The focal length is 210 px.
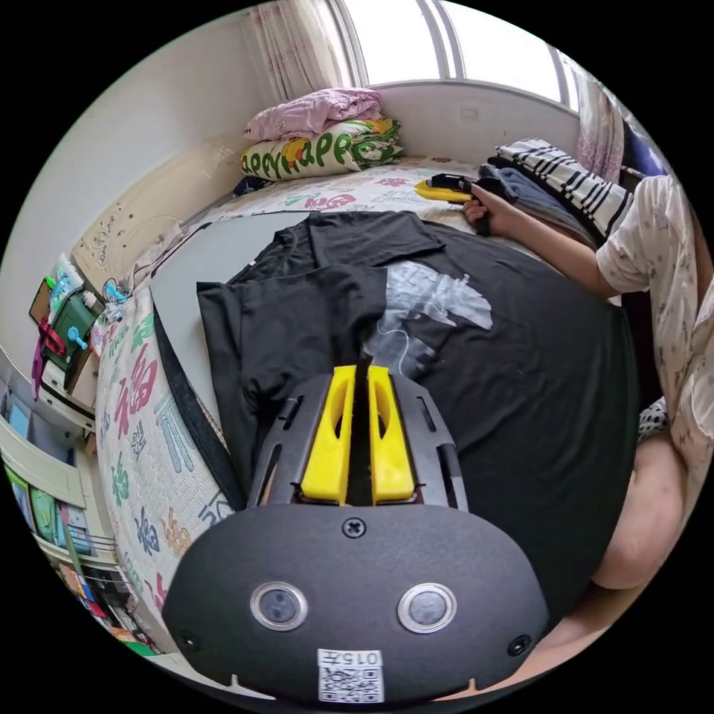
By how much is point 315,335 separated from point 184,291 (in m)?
0.496

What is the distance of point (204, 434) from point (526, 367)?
40.0 cm

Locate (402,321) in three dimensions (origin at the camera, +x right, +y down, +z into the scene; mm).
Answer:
(52, -50, 242)

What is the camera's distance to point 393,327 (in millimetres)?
240

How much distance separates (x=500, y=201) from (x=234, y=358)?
0.575 m

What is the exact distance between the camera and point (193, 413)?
24.3cm

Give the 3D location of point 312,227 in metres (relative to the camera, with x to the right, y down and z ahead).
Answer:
(-0.105, -0.303, 0.403)

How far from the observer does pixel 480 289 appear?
25.0 centimetres

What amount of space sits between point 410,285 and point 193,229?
156.6cm

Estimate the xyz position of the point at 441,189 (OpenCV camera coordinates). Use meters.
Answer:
(0.188, -0.398, 0.356)

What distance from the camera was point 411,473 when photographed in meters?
0.066

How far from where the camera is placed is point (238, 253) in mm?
457

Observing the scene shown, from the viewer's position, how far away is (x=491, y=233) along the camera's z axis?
0.339 meters

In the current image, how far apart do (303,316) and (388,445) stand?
0.778ft

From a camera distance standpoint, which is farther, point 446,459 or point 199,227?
point 199,227

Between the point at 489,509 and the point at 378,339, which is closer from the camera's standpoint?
the point at 489,509

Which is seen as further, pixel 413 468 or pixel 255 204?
pixel 255 204

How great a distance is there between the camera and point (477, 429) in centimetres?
17.1

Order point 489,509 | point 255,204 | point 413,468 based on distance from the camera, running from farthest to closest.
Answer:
point 255,204, point 489,509, point 413,468

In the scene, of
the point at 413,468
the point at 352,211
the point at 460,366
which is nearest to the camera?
the point at 413,468

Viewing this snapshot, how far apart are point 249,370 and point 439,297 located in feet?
0.842

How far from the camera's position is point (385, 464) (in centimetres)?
6.9

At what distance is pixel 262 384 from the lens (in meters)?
0.217
